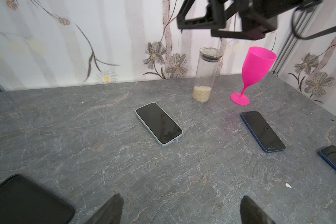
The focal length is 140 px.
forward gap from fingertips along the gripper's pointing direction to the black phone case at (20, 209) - 87 millimetres.
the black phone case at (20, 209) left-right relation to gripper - Left.
